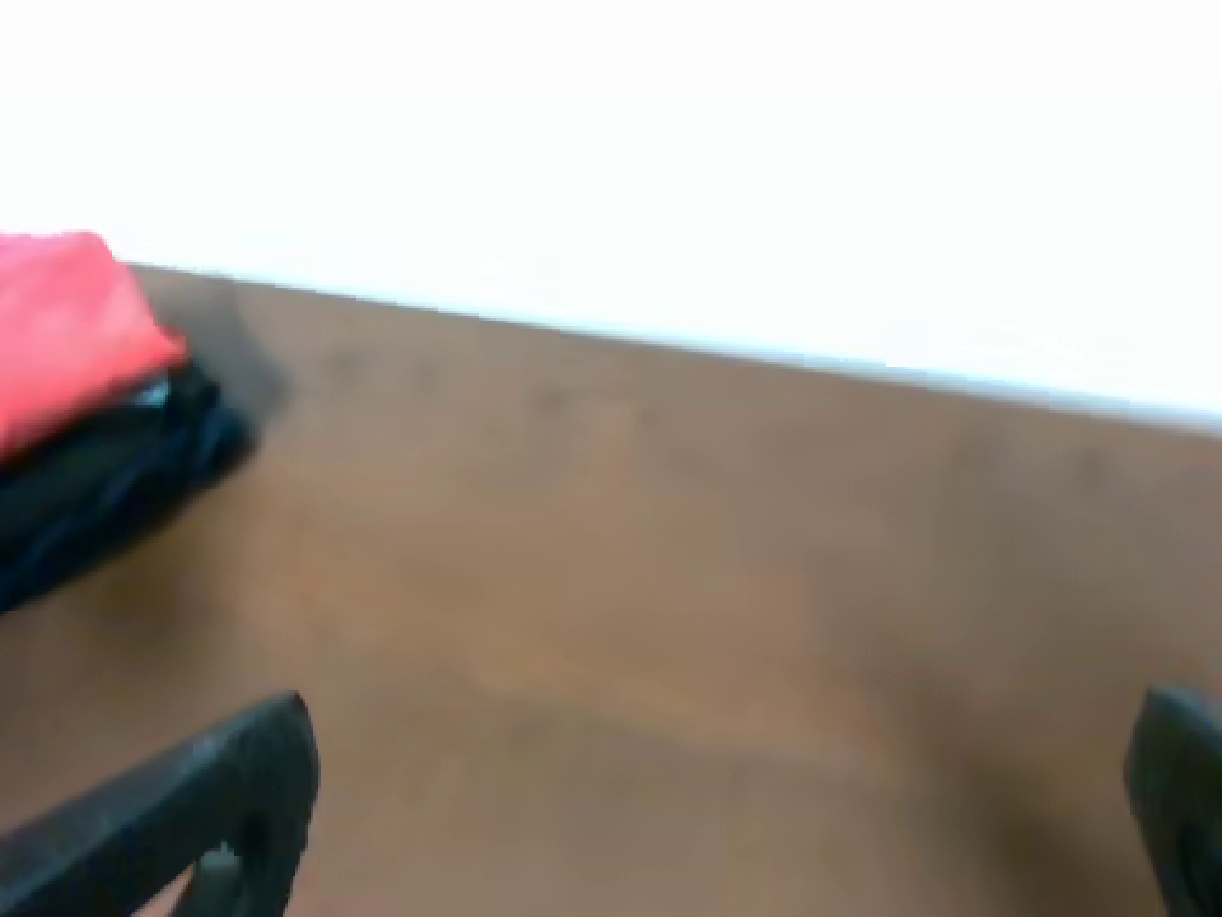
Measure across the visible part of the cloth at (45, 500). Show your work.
Actual span ≈ 8.3 cm
Endpoints: (19, 457), (87, 567)
Span in the image = sqrt((87 - 19)^2 + (567 - 457)^2) = 129 px
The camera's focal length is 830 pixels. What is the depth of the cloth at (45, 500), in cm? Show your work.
Depth = focal length * actual span / span in the image = 830 * 8.3 / 129 = 53.4 cm
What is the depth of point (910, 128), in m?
0.55
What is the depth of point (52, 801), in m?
0.45
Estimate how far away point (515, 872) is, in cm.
41.7
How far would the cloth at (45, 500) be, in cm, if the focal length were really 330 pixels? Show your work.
Depth = focal length * actual span / span in the image = 330 * 8.3 / 129 = 21.2 cm
